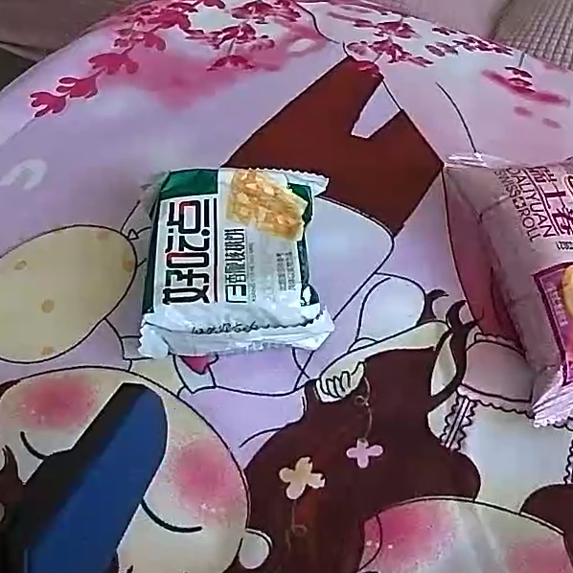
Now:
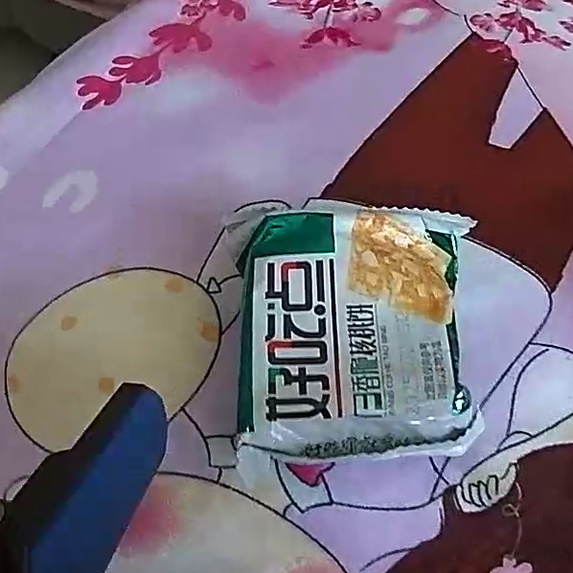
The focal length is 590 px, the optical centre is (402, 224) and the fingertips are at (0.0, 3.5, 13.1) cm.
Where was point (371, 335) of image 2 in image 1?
[241, 248]
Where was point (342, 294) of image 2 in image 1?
[222, 222]
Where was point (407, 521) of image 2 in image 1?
[276, 406]
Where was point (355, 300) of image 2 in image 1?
[231, 226]
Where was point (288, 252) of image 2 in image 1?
[184, 194]
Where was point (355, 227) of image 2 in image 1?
[233, 179]
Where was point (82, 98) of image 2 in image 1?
[35, 108]
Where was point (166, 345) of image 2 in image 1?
[94, 276]
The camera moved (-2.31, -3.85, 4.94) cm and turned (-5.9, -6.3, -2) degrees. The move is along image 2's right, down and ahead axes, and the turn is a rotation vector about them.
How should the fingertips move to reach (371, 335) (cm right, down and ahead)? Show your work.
Same point in image 1: (241, 248)
Lens distortion: small
Without the rotation = (241, 248) rotated by (5.9, 6.3, 2) degrees = (309, 183)
Shift in y = 183 - 335 = -152 px
Pixels from centre = 183 - 224 = -41 px
Depth = (focal length * move down - pixels from centre * move ahead) / shift = (590 * (-3.85) - (-41) * 4.94) / (-152) = (-2271.5 - (-202.54)) / (-152) = -2068.96 / (-152) = 13.6 cm
Right of the camera = (x - centre x) * depth / focal length = (371 - 402) * 13.6 / 590 = -0.7 cm
Down from the camera = (y - centre y) * depth / focal length = (335 - 224) * 13.6 / 590 = 2.6 cm
From the fingertips = (right, down, depth) - fingertips = (-0.7, 2.6, 13.6) - (0.0, 3.5, 13.1) = (-0.7, -0.9, 0.5) cm
Would closing now pinch that exact spot? maybe
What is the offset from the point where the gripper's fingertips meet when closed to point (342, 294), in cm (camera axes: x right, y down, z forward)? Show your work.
Same point in image 1: (222, 222)
Lens distortion: small
Without the rotation = (222, 222) rotated by (5.9, 6.3, 2) degrees = (291, 157)
Shift in y = 157 - 294 = -137 px
Pixels from centre = 157 - 224 = -67 px
Depth = (focal length * move down - pixels from centre * move ahead) / shift = (590 * (-3.85) - (-67) * 4.94) / (-137) = (-2271.5 - (-330.98)) / (-137) = -1940.52 / (-137) = 14.2 cm
Right of the camera = (x - centre x) * depth / focal length = (342 - 402) * 14.2 / 590 = -1.4 cm
Down from the camera = (y - centre y) * depth / focal length = (294 - 224) * 14.2 / 590 = 1.7 cm
From the fingertips = (right, down, depth) - fingertips = (-1.4, 1.7, 14.2) - (0.0, 3.5, 13.1) = (-1.4, -1.8, 1.1) cm
Would closing now pinch that exact spot? no
